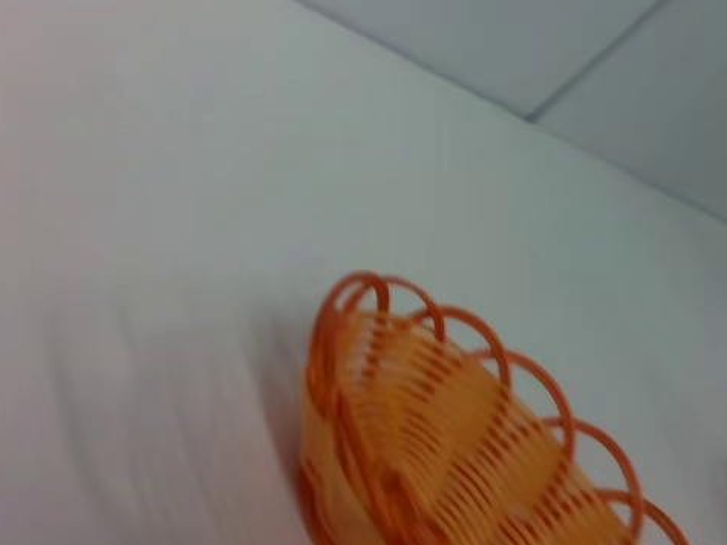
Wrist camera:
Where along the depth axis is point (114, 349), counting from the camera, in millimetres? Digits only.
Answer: 247
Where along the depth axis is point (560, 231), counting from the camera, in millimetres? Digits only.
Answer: 540
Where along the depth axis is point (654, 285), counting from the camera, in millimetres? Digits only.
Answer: 596
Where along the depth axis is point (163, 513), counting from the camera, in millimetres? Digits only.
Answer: 226
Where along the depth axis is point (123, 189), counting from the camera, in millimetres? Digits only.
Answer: 290
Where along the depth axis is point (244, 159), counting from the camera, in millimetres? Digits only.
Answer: 347
